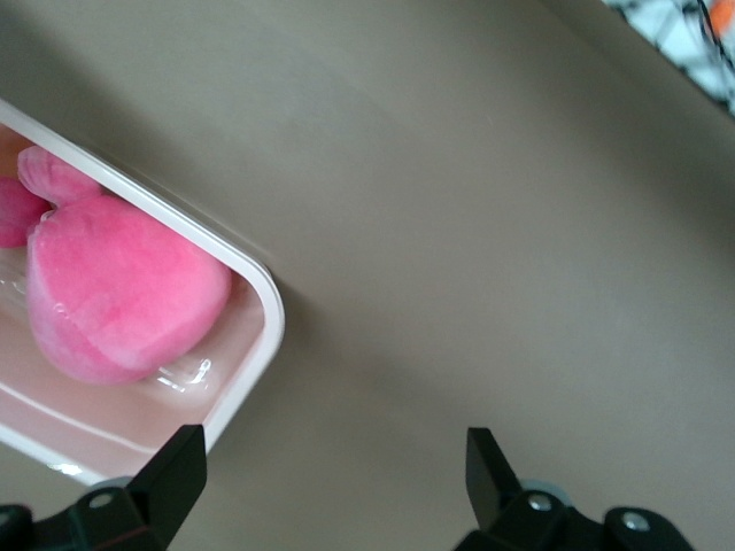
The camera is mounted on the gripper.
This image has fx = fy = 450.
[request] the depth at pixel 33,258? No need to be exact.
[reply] 15 in from the camera.
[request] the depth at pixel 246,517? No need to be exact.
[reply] 21 in from the camera.
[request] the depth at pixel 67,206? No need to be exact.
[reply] 15 in from the camera.
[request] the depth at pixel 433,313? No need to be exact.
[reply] 20 in from the camera.
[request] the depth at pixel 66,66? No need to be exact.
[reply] 18 in from the camera.
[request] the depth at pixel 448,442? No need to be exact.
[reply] 21 in from the camera.
